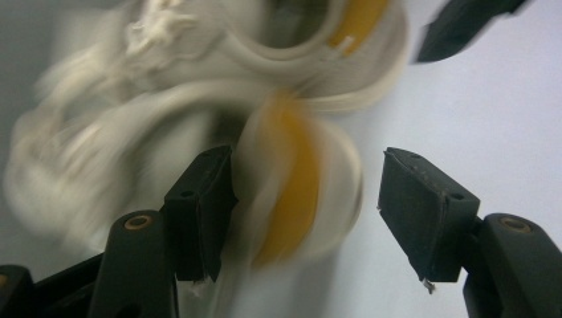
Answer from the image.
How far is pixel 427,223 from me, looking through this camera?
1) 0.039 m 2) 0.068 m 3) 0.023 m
2) 0.068 m
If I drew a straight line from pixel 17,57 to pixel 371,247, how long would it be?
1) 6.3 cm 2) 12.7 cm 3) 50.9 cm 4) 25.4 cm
4) 25.4 cm
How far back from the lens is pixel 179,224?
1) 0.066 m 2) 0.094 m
1) 0.066 m
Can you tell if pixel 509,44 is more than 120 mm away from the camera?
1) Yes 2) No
1) Yes
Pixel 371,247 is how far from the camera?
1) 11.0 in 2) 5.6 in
2) 5.6 in
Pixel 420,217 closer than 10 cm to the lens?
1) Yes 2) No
1) Yes
